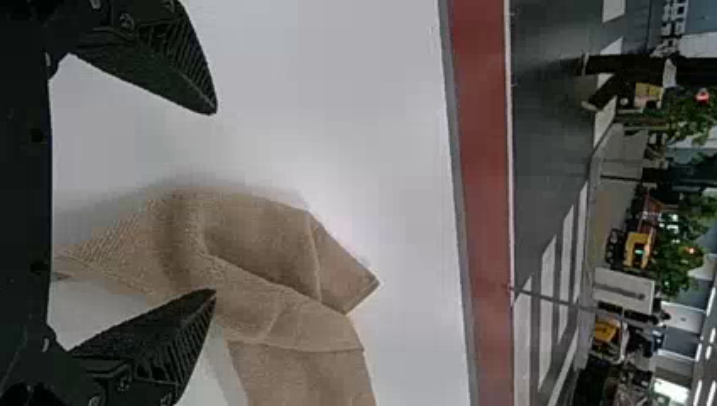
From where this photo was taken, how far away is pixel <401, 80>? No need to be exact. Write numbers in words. Forty-five centimetres
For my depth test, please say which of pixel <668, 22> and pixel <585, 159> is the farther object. Pixel <668, 22>
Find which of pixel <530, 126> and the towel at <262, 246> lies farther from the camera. Pixel <530, 126>
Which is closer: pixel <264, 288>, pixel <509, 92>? Pixel <264, 288>
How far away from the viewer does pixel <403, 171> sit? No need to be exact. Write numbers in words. Forty-eight centimetres
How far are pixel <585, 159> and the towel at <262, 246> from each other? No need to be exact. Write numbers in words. Six hundred thirty-eight centimetres
